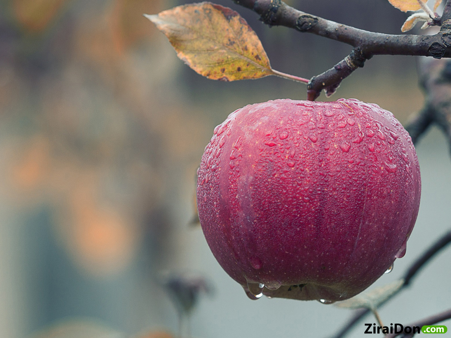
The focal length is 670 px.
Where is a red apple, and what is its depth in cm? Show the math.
Pixel: (308, 196)
Edges: (199, 214), (419, 178)
Span in the image = sqrt((419 - 199)^2 + (214 - 178)^2) = 223 px
Physical span: about 8.0 cm
Depth = focal length * physical span / span in the image = 670 * 8.0 / 223 = 24.0 cm
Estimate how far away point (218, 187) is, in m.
0.246
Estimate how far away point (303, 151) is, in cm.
23.6
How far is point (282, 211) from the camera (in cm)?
23.4
